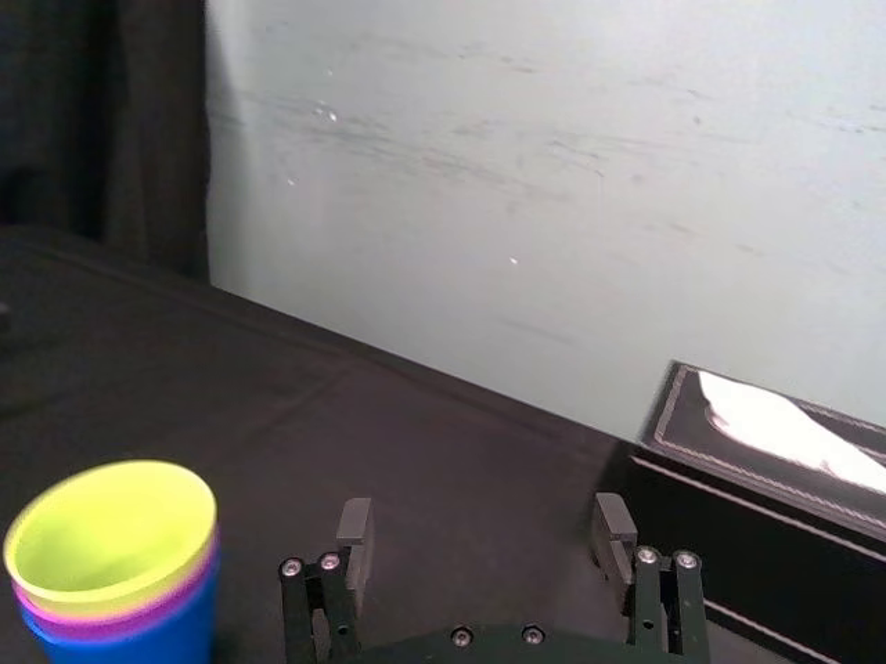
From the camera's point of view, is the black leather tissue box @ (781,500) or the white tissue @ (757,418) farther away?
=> the white tissue
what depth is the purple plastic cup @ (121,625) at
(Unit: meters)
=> about 0.176 metres
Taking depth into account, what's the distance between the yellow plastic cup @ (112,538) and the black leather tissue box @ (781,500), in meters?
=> about 0.307 metres
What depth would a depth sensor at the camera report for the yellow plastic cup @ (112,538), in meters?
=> about 0.224 metres
